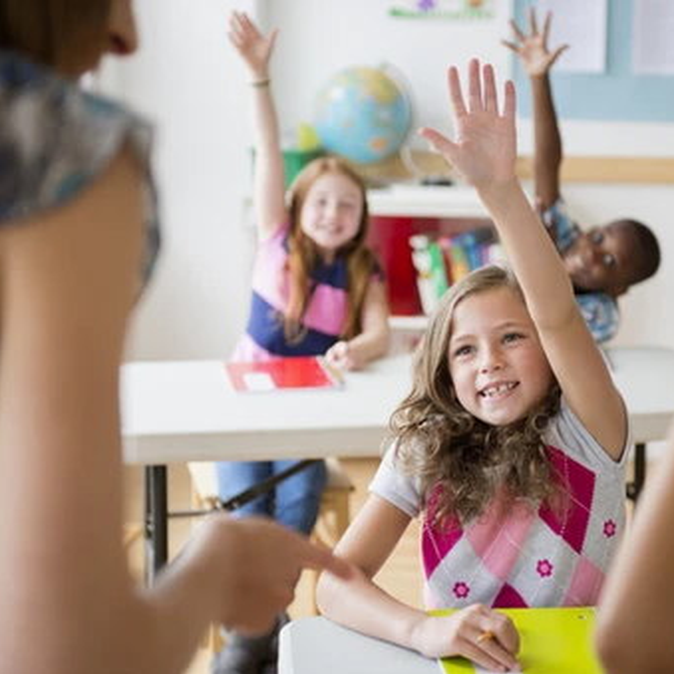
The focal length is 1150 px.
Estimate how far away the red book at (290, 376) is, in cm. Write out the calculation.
Endpoints: (228, 377), (336, 372)
Actual size ≈ 23.6 cm
Size in the image = √((336 - 228)² + (377 - 372)²) = 108 px
Depth = focal length · actual size / size in the image = 1150 · 23.6 / 108 = 251.3 cm
